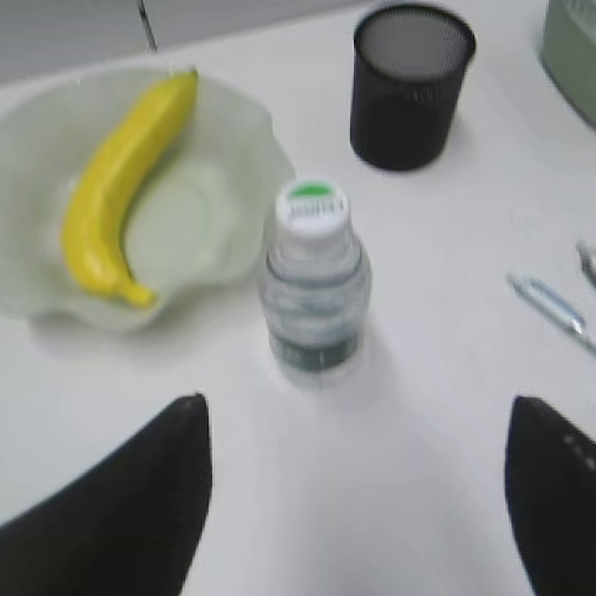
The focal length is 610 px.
- Consider two statements: the bottle at (314, 282) is to the right of the banana at (116, 170), and the bottle at (314, 282) is to the left of the banana at (116, 170). Which statement fails, the first claim or the second claim?
- The second claim.
- Were the bottle at (314, 282) and the banana at (116, 170) swapped, would the camera then see the banana at (116, 170) to the left or right of the bottle at (314, 282)?
- Right.
- Rebuilding this photo as paper cutout layers, should the bottle at (314, 282) be placed behind the banana at (116, 170)?
- No.
